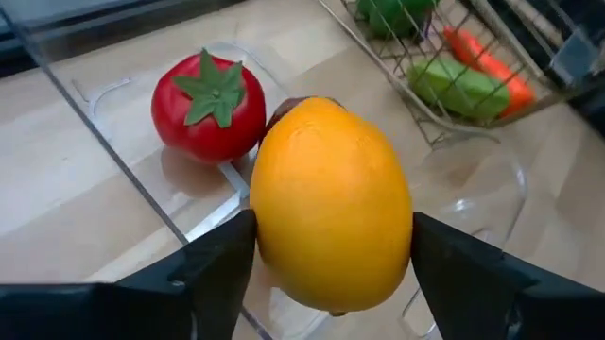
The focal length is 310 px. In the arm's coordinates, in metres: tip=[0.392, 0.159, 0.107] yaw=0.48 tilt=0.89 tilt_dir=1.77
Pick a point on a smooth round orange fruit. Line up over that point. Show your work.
Smooth round orange fruit: at (330, 204)
Where the gripper would land: (333, 226)
Error right in the image ≈ -0.010 m
Error up in the image ≈ 0.000 m
Image right, in the arm's axes = (cos(yaw), sin(yaw)) = (cos(0.48), sin(0.48)) = (0.887, 0.462)
Image up, in the arm's axes = (-sin(yaw), cos(yaw)) = (-0.462, 0.887)
Move = error right × image right + error up × image up = -0.010 × (0.887, 0.462) + 0.000 × (-0.462, 0.887) = (-0.009, -0.005) m
Target = tip + move = (0.392, 0.159) + (-0.009, -0.005) = (0.383, 0.154) m
Distance to move = √((-0.009)² + (-0.005)²) = 0.010 m
Already lined up (within 0.02 m)? 0.010 < 0.02, so yes
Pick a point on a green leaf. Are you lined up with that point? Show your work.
Green leaf: at (209, 104)
Where the gripper would land: (333, 226)
Error right in the image ≈ -0.053 m
Error up in the image ≈ 0.080 m
Image right, in the arm's axes = (cos(yaw), sin(yaw)) = (cos(0.48), sin(0.48)) = (0.887, 0.462)
Image up, in the arm's axes = (-sin(yaw), cos(yaw)) = (-0.462, 0.887)
Move = error right × image right + error up × image up = -0.053 × (0.887, 0.462) + 0.080 × (-0.462, 0.887) = (-0.084, 0.046) m
Target = tip + move = (0.392, 0.159) + (-0.084, 0.046) = (0.308, 0.205) m
Distance to move = √((-0.084)² + 0.046²) = 0.096 m
Lined up (within 0.02 m)? 0.096 ≥ 0.02, so no
